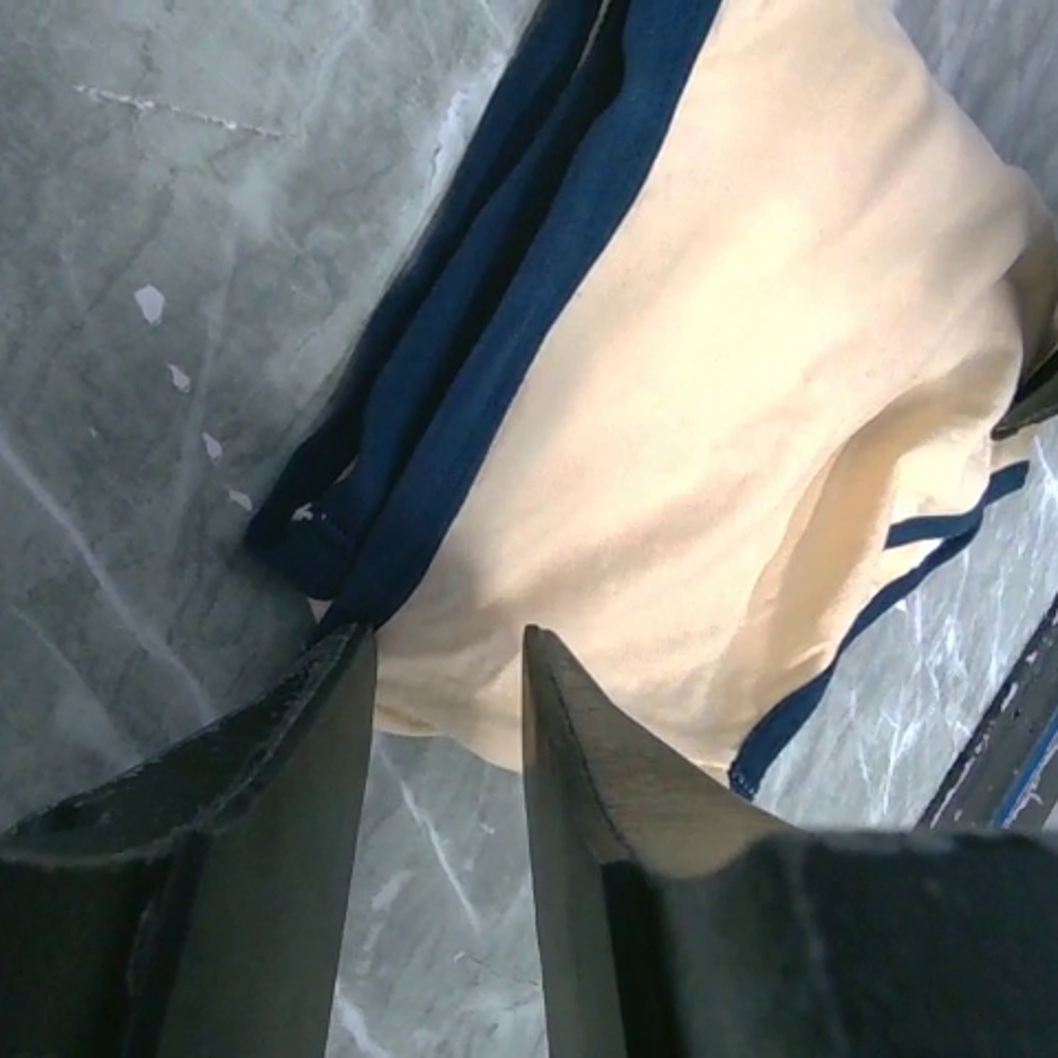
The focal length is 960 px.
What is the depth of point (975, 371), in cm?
22.6
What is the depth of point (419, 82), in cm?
13.3
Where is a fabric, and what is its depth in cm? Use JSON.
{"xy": [688, 463], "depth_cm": 17.9}
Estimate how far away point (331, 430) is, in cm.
13.9
